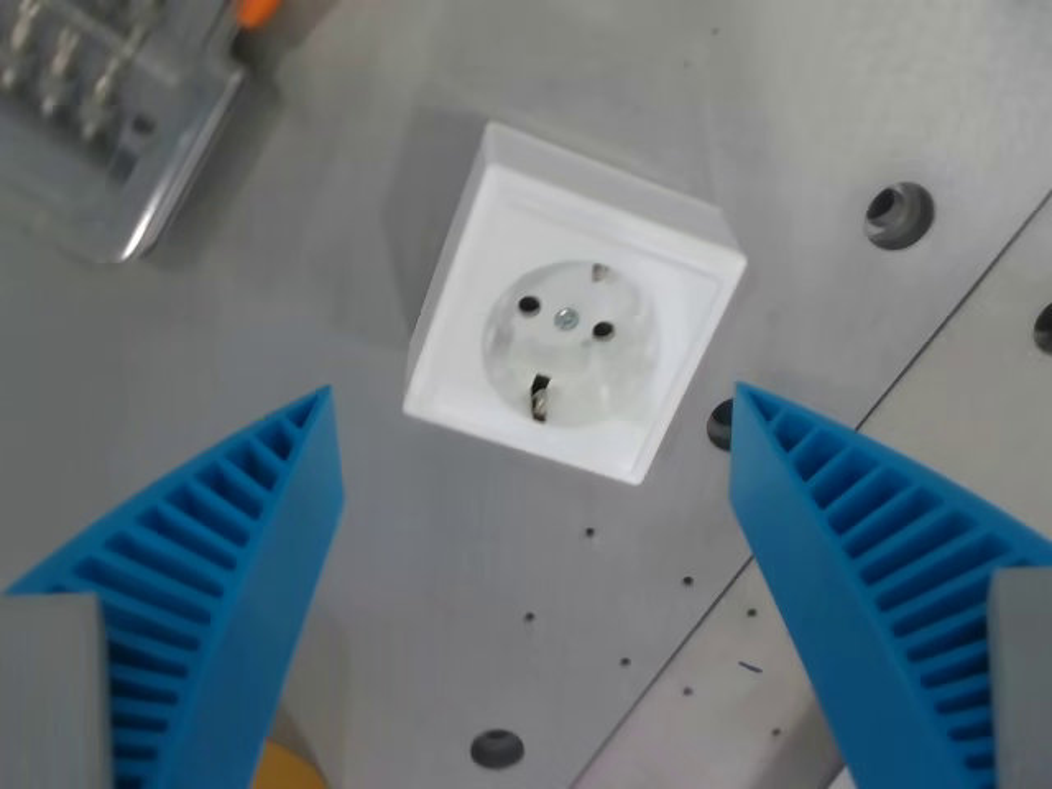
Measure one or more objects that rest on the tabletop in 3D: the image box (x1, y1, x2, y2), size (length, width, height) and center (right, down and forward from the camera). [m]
1. white power socket: [404, 123, 746, 483], [0.063, 0.062, 0.051], [0.008, -0.024, 0.243] m

